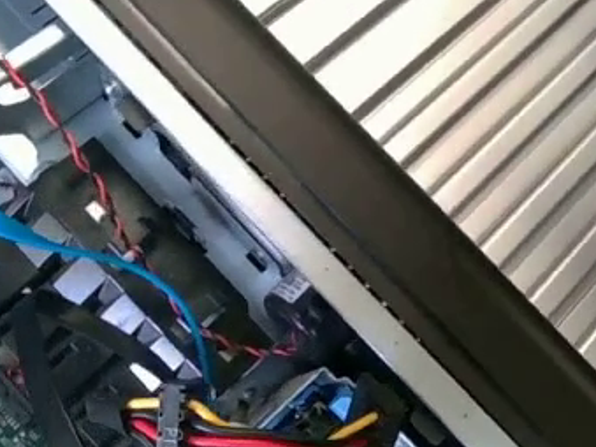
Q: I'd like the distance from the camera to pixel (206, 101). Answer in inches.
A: ~8.0 in
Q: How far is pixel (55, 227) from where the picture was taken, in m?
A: ~0.256 m
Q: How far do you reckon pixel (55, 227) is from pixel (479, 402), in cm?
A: ~16.0 cm
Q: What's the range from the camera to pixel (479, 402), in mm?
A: ~192 mm
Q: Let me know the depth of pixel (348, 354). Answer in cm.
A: ~21.6 cm
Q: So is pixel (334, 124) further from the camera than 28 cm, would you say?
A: no
